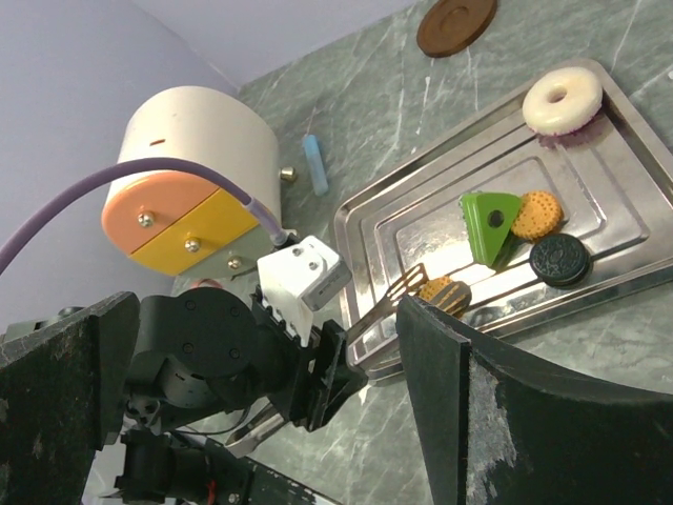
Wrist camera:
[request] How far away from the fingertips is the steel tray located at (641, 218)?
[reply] 387 millimeters
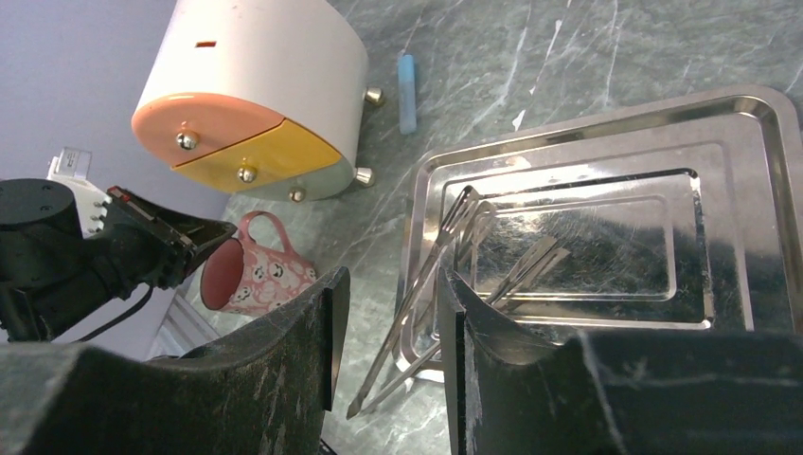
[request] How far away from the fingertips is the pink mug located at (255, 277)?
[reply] 367 millimeters
